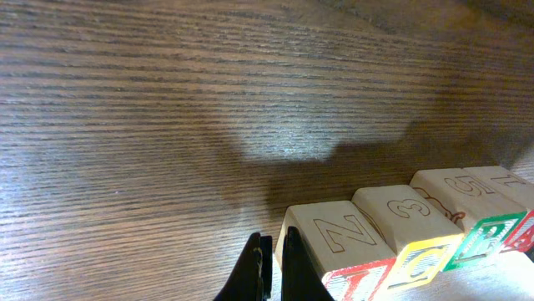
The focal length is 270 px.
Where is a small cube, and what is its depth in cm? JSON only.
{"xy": [423, 237], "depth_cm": 9.3}
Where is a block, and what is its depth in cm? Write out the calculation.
Location: (353, 257)
Endpoints: (285, 214), (386, 277)
Size in the image = sqrt((386 - 285)**2 + (277 - 214)**2) = 119 px
Actual size ~ 4.1 cm
Depth = focal length * actual size / size in the image = 270 * 4.1 / 119 = 9.3 cm
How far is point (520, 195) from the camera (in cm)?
11.3
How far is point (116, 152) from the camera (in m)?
0.074
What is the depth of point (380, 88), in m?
0.091
